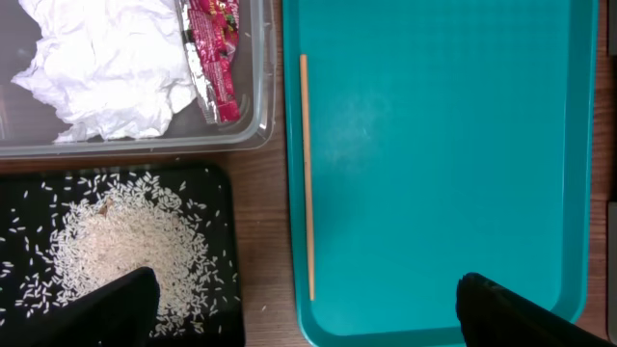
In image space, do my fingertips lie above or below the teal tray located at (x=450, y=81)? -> The fingertips appear below the teal tray located at (x=450, y=81) in the shot.
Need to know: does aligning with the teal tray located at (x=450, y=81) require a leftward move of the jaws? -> nope
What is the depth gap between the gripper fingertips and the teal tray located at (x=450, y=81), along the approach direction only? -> Close to 0.248 m.
